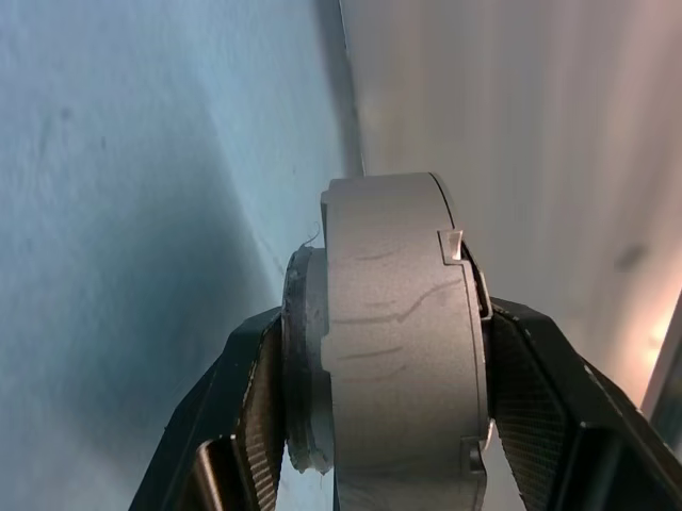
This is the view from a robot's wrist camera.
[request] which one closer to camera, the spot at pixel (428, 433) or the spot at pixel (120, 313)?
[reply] That's the spot at pixel (428, 433).
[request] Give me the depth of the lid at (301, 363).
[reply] Close to 3.3 inches.
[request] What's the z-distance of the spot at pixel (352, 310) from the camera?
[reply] Estimated at 3.1 inches.
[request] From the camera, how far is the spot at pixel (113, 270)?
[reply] It's roughly 3.7 inches from the lens.
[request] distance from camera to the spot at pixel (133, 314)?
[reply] About 3.8 inches from the camera.
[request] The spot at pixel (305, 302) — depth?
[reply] Looks like 3.5 inches.
